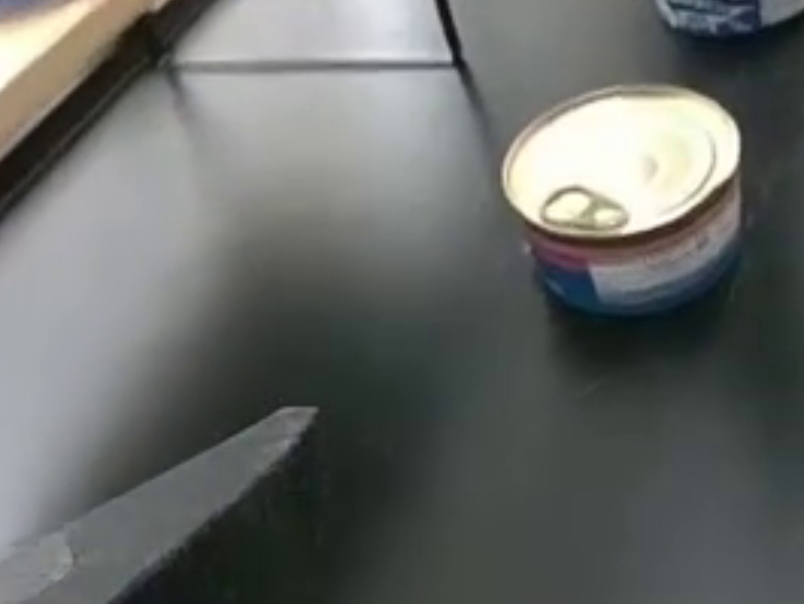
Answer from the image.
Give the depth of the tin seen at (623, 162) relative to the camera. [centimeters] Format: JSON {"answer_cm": 35.1}
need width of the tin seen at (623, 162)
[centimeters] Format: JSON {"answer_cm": 7.9}
